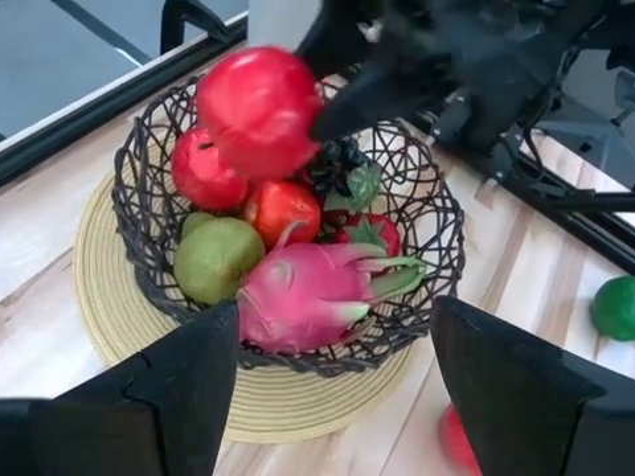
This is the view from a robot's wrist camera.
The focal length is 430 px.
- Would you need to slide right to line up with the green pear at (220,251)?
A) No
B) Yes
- A
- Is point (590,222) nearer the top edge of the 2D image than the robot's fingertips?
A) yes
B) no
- A
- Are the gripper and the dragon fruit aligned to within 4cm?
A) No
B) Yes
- A
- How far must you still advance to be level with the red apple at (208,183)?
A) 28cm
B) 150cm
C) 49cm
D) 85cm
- A
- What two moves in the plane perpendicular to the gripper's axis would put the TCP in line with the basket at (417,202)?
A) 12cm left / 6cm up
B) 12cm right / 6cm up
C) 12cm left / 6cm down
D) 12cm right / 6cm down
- D
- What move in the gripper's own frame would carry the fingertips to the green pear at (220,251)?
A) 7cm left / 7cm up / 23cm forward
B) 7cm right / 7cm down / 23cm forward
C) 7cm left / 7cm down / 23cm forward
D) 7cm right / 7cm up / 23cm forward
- C
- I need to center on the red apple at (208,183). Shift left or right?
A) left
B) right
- A
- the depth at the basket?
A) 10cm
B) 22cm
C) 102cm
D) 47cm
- D
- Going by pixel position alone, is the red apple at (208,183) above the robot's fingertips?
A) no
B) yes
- B
